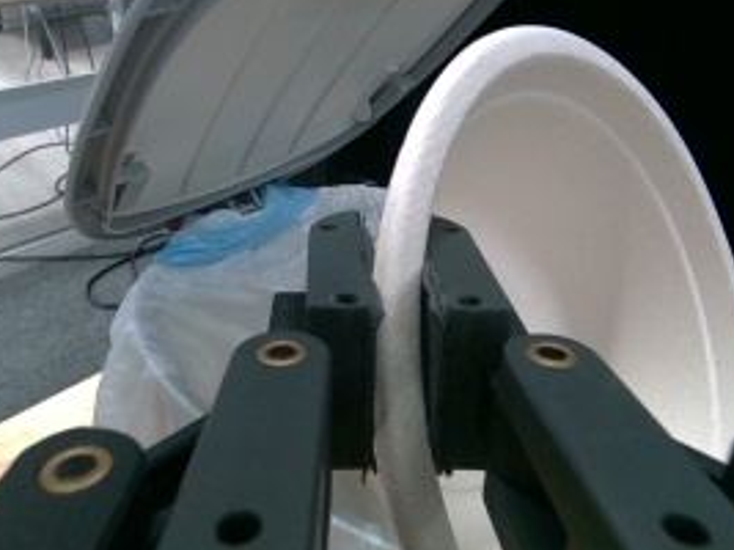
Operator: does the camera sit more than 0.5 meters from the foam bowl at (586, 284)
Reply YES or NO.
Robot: NO.
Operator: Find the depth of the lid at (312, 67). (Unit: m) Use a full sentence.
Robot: The estimated depth of the lid at (312, 67) from the camera is 0.233 meters.
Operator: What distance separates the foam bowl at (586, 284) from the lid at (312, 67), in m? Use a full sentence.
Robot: Going straight from the foam bowl at (586, 284) to the lid at (312, 67) covers 0.131 meters.
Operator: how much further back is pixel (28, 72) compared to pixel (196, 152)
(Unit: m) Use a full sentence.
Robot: The offset in depth of pixel (28, 72) relative to pixel (196, 152) is 2.490 meters.
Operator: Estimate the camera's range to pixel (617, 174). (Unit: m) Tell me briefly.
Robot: The camera sees pixel (617, 174) at a depth of 0.196 meters.
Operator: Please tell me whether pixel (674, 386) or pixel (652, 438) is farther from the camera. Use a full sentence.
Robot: When pixel (674, 386) and pixel (652, 438) are compared by camera distance, the farther is pixel (674, 386).
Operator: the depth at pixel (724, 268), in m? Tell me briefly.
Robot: Pixel (724, 268) sits 0.196 meters from the camera.
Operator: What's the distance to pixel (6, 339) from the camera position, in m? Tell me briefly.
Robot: Pixel (6, 339) appears at a camera distance of 1.414 meters.
